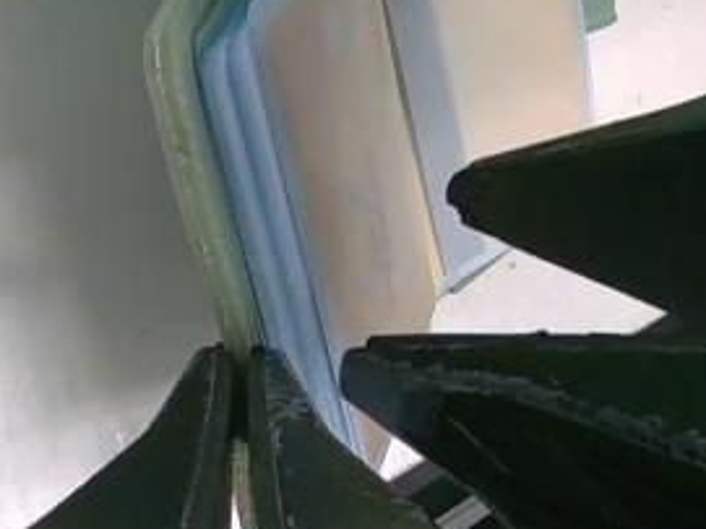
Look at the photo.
What's the as-the-crow-flies distance from the point at (300,517) to the point at (227,332) (cm)? Round it. Write numbers in words.
Seven centimetres.
What depth does the camera see the point at (300,517) at (cm)? Round it. Write numbers in words.
Eight centimetres.
Could you estimate how far the point at (553,207) is from the camera (cm)? Round it. Write numbers in words.
Eighteen centimetres.
Which is nearest the camera out of the point at (405,264) and the point at (227,332)?
The point at (227,332).
